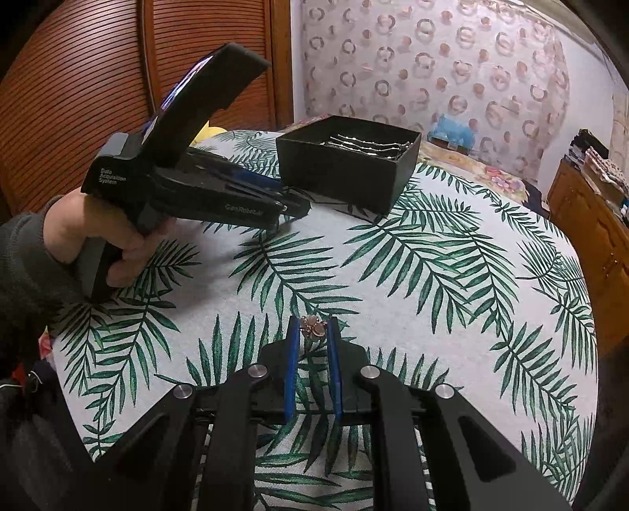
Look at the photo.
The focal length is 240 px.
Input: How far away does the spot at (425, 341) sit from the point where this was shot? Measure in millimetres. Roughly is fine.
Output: In this image, the depth of the spot at (425, 341) is roughly 136 mm.
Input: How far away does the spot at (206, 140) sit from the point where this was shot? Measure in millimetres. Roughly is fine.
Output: In this image, the depth of the spot at (206, 140) is roughly 422 mm.
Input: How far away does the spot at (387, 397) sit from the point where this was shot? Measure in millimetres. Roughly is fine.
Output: In this image, the depth of the spot at (387, 397) is roughly 64 mm.
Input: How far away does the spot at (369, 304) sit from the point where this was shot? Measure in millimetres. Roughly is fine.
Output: In this image, the depth of the spot at (369, 304) is roughly 157 mm.
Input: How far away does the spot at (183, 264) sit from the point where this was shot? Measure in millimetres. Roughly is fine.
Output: In this image, the depth of the spot at (183, 264) is roughly 187 mm.
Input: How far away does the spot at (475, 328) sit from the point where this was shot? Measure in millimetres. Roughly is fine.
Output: In this image, the depth of the spot at (475, 328) is roughly 138 mm.
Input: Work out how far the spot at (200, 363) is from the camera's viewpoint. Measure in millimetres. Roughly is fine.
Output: From the viewpoint of this photo, the spot at (200, 363) is 131 mm away.
